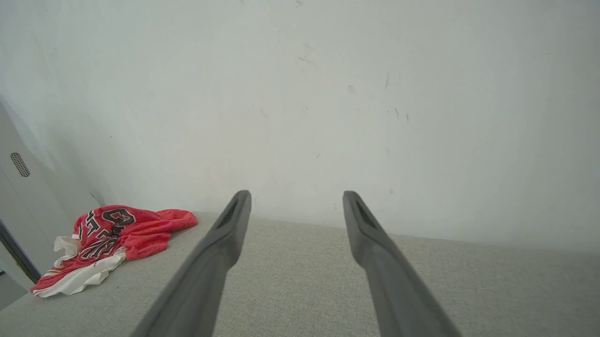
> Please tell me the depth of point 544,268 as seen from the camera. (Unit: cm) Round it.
about 30 cm
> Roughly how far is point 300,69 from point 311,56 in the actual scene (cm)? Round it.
about 3 cm
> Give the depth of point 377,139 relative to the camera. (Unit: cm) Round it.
about 45 cm
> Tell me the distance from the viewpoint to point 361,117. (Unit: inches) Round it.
about 18 in
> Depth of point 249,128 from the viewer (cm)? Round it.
about 56 cm
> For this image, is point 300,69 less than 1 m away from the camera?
yes
